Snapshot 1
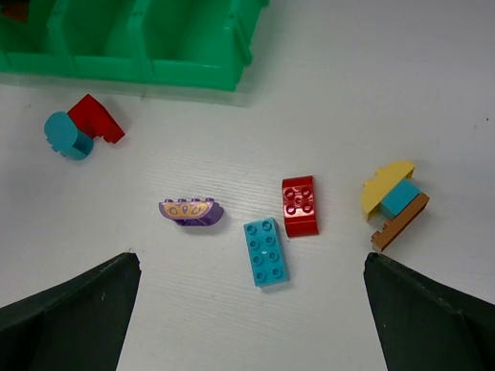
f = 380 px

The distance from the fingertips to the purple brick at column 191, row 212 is 24.7 cm.
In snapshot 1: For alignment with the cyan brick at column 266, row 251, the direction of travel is right.
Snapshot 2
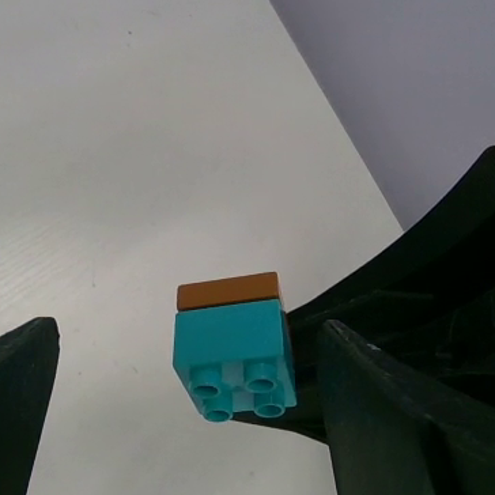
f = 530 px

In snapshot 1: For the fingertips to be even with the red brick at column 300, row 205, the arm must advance 16.5 cm.
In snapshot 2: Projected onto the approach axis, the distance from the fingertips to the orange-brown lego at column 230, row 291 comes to 1.5 cm.
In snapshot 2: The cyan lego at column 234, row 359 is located 1.7 cm from the end effector's fingertips.
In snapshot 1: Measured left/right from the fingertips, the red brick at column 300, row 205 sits 4.9 cm to the right.
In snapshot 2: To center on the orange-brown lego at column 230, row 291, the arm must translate right.
